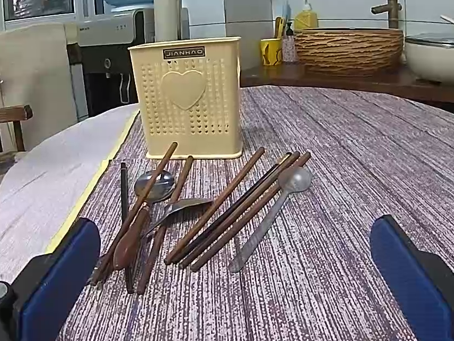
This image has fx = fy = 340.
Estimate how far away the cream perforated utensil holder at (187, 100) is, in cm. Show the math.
Actual size ≈ 13.3 cm
Edge pixels: (138, 101), (239, 97)
Apparent size = √((239 - 138)² + (101 - 97)²) = 101 px
Depth = focal length · actual size / apparent size = 340 · 13.3 / 101 = 44.8 cm
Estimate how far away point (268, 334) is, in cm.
17.1
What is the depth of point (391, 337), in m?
0.154
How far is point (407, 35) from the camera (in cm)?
117.7
